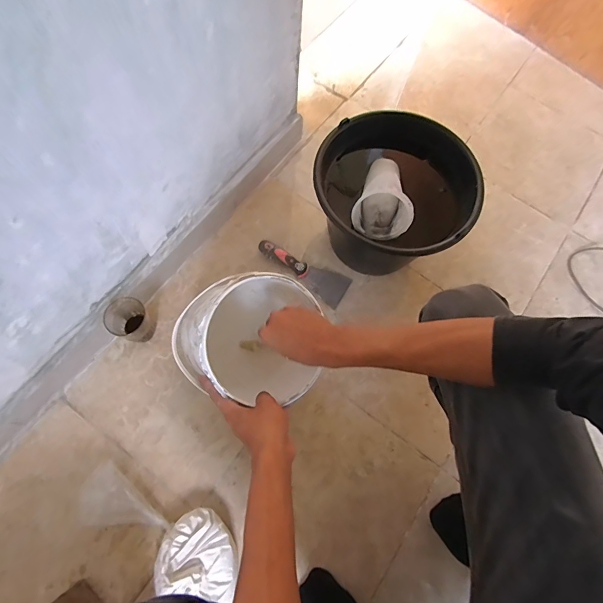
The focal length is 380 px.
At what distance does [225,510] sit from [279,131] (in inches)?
28.05

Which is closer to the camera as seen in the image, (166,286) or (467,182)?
(467,182)

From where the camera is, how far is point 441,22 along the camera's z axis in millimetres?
997

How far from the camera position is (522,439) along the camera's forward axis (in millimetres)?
401

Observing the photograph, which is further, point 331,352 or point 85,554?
point 85,554

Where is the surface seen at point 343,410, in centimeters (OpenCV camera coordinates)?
(7.5, 19.3, 66.7)

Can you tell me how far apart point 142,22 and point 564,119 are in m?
0.950

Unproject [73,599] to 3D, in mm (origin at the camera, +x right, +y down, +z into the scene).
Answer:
(-303, 396, 501)

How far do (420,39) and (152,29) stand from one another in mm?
853

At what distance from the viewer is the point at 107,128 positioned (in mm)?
441

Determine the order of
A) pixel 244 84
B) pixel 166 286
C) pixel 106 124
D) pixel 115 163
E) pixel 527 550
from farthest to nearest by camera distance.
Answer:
pixel 166 286, pixel 244 84, pixel 115 163, pixel 106 124, pixel 527 550

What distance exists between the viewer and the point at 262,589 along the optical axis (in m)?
0.306

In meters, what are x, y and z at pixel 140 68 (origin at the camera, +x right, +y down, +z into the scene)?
(-0.183, -0.266, 0.429)

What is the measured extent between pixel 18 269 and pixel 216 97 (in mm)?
360

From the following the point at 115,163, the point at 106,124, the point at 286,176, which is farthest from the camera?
the point at 286,176

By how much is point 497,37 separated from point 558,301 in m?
0.725

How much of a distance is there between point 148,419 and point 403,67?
1.004 meters

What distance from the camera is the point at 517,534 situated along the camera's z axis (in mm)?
386

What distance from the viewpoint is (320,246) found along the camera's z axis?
0.772 metres

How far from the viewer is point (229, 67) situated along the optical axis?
55.5 cm

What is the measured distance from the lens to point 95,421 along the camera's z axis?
0.636 m

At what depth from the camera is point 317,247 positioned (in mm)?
772
